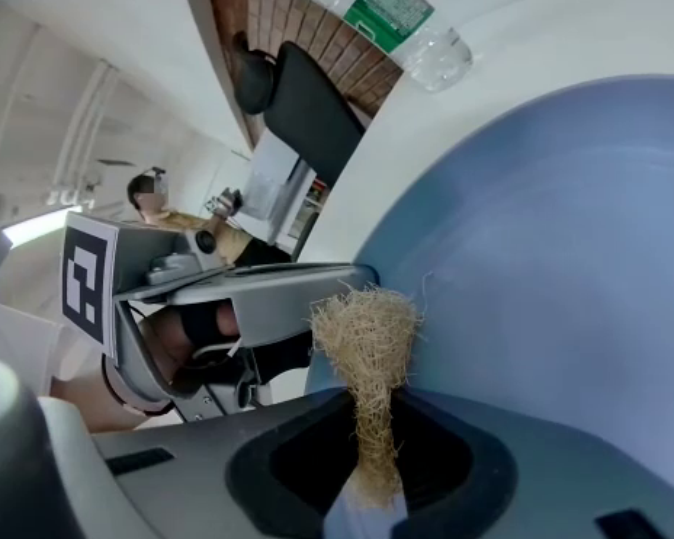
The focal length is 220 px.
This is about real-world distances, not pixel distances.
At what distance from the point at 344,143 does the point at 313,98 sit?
0.142 metres

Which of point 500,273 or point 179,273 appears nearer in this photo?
point 500,273

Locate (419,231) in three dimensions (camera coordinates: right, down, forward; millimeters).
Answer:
(41, -19, 106)

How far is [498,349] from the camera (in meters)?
0.071

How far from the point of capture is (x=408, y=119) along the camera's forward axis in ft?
0.696

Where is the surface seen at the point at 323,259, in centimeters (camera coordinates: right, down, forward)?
(-1.7, -1.3, 27.7)

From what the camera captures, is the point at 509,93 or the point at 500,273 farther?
the point at 509,93

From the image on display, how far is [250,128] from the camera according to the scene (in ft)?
7.378

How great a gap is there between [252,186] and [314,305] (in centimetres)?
146.2

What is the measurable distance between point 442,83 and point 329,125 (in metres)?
0.444

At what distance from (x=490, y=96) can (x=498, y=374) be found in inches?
7.21

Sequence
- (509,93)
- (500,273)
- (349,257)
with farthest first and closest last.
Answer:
(349,257), (509,93), (500,273)

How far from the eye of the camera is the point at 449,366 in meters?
0.088

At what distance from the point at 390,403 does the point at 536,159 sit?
121 millimetres

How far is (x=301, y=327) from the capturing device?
4.27 inches

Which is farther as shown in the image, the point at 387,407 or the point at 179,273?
the point at 179,273

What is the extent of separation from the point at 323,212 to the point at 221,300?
260mm

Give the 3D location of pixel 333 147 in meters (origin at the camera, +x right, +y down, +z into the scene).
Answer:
(-0.018, -0.358, 0.610)

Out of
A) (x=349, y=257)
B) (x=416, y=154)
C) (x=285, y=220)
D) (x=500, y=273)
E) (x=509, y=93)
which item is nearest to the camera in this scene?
(x=500, y=273)

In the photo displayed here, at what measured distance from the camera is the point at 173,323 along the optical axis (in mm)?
104

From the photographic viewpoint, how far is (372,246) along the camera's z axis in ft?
0.394

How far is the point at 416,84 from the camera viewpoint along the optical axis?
23.2 centimetres

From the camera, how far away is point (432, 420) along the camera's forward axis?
0.206 feet
